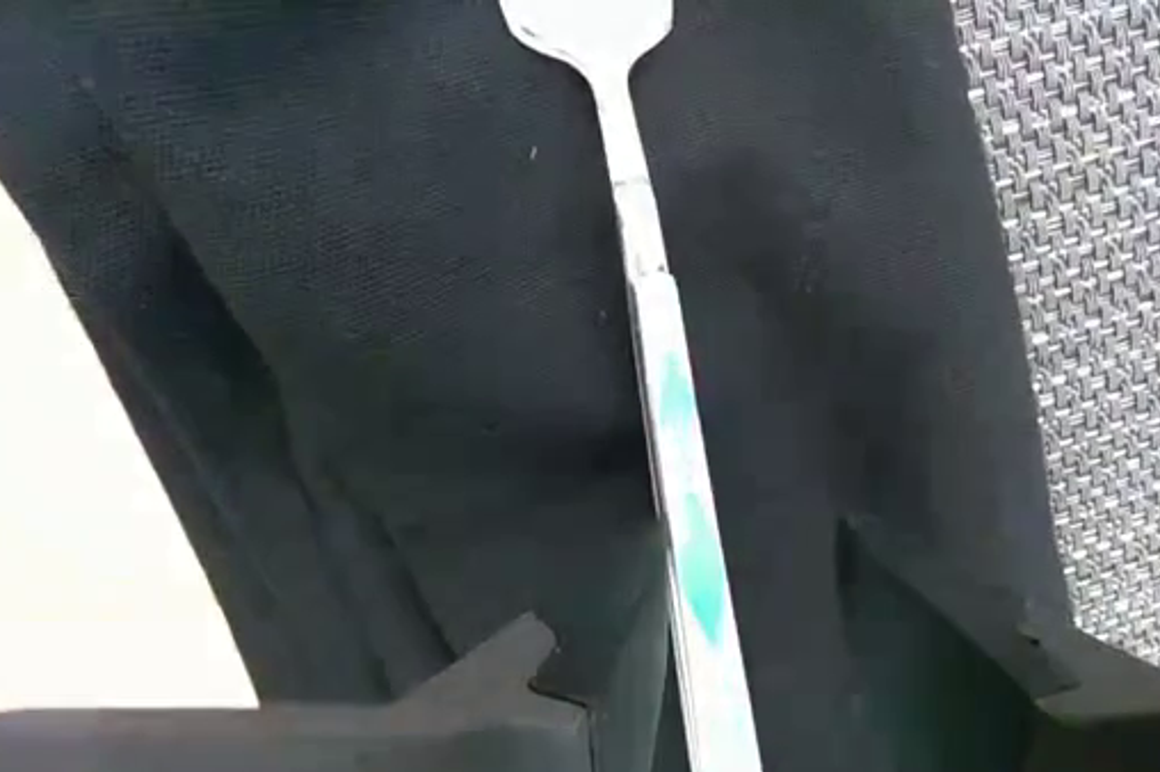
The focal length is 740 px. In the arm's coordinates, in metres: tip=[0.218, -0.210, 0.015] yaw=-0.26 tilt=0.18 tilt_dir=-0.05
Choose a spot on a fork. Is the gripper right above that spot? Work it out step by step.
Fork: pixel (665, 391)
Where the gripper would land: (729, 497)
Gap right in the picture: about -0.012 m
Gap up in the picture: about 0.021 m
Picture right, in the arm's axes = (cos(yaw), sin(yaw)) = (cos(-0.26), sin(-0.26)) = (0.966, -0.257)
Picture up, in the arm's axes = (-sin(yaw), cos(yaw)) = (0.257, 0.966)
Move = gap right * picture right + gap up * picture up = -0.012 * (0.966, -0.257) + 0.021 * (0.257, 0.966) = (-0.006, 0.023) m
Goal = tip + move = (0.218, -0.210) + (-0.006, 0.023) = (0.212, -0.187) m
Length of the move = sqrt((-0.006)^2 + 0.023^2) = 0.024 m
Lined up (within 0.02 m)? 0.024 >= 0.02, so no
